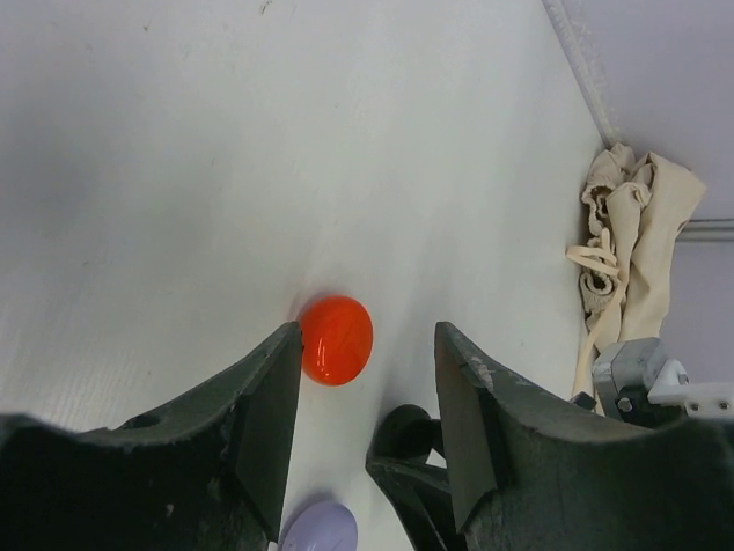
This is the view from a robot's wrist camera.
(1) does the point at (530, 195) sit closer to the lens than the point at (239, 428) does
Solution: No
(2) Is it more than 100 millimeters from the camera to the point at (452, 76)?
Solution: Yes
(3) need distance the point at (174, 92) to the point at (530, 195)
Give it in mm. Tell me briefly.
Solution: roughly 374 millimeters
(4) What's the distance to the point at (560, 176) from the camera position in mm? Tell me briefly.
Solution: Roughly 525 millimeters from the viewpoint.
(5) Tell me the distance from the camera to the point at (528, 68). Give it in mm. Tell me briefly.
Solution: 442 millimeters from the camera.
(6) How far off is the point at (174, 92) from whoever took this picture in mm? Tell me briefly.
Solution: Somewhere near 184 millimeters.
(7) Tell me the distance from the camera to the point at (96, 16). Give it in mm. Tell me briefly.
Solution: About 162 millimeters.
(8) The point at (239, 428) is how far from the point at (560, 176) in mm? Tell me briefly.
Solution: Roughly 533 millimeters in a straight line.
